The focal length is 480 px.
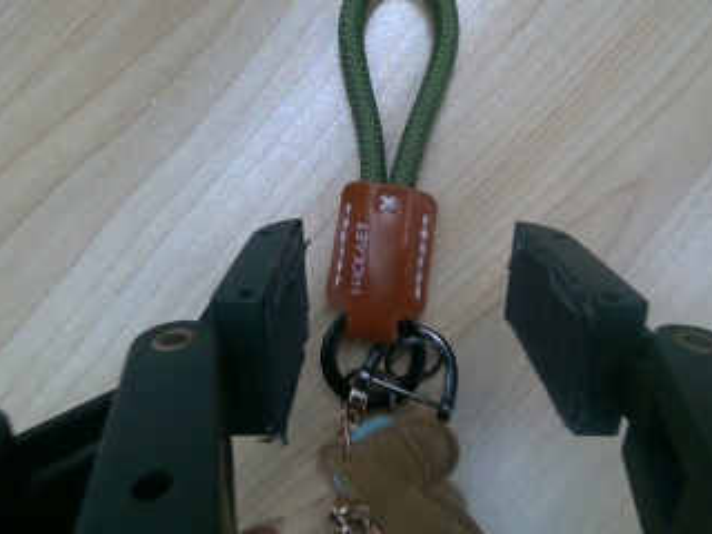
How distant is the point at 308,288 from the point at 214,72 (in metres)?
0.065

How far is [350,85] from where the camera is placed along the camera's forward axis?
0.429 feet

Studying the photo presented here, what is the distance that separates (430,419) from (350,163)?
7.1cm

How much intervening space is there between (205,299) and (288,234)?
46 mm

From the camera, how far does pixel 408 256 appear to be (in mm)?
120

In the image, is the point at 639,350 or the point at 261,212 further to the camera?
the point at 261,212

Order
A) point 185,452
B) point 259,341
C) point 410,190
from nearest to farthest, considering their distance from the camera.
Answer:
1. point 185,452
2. point 259,341
3. point 410,190

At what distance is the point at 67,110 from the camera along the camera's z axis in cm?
13.4

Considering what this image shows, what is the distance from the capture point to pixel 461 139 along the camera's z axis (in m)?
0.132

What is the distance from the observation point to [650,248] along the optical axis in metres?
0.131

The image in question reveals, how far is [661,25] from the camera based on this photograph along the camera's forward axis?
132 mm

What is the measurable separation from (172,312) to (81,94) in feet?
0.213

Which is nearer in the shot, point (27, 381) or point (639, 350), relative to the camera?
point (639, 350)

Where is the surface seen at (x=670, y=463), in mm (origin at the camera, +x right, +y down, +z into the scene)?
(43, 27, 64)

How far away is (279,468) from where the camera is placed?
131 mm

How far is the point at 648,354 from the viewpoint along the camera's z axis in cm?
7.0

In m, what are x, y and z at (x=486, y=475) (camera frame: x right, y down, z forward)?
(0.036, 0.057, 0.130)
